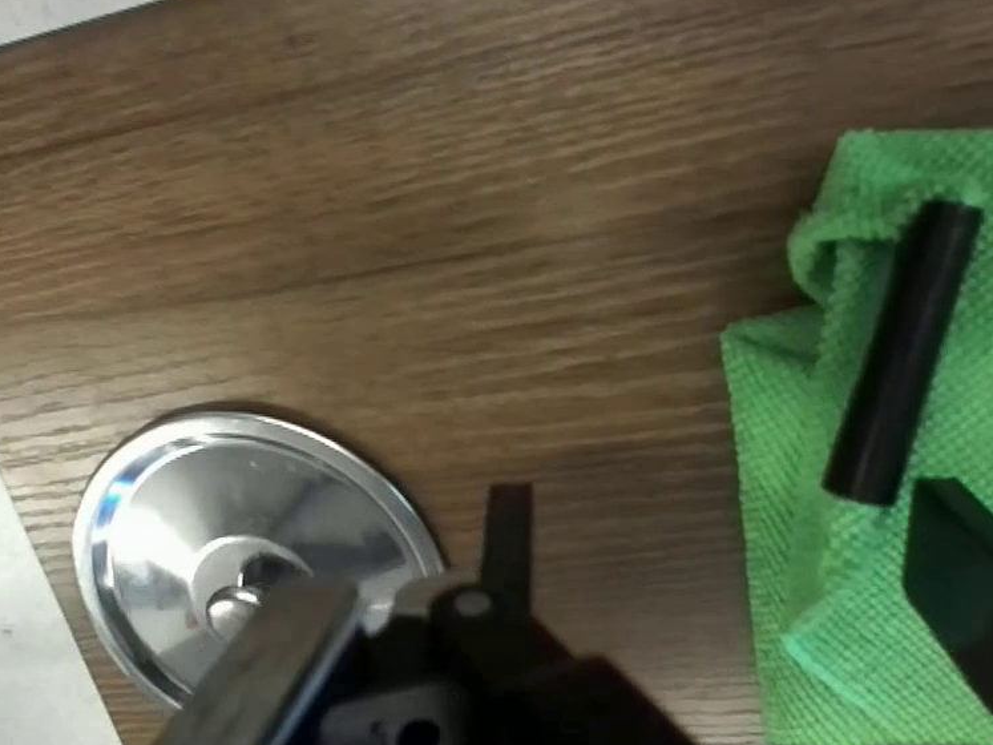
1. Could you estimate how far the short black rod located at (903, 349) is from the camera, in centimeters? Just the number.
17.0
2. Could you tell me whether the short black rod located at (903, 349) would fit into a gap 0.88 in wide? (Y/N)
Y.
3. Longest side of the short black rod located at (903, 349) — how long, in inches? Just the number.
2.1
